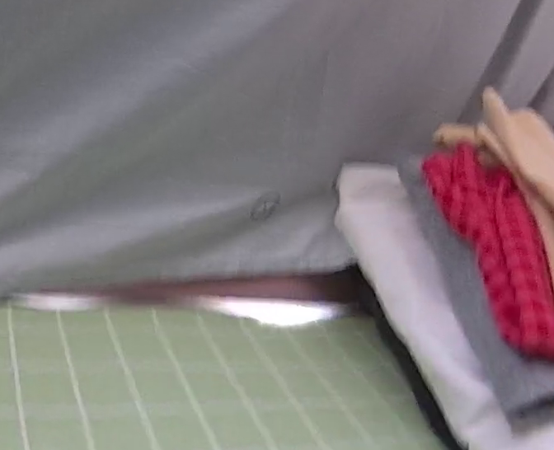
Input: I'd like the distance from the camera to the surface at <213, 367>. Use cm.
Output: Close to 43.7 centimeters.
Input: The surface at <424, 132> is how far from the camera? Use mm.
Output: About 553 millimeters from the camera.
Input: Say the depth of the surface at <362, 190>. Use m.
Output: I'd estimate 0.534 meters.
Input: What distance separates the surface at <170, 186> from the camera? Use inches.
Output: 18.8 inches, roughly.
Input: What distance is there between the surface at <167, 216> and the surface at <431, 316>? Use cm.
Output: Looks like 21.7 centimeters.
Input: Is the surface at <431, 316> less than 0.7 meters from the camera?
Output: Yes.
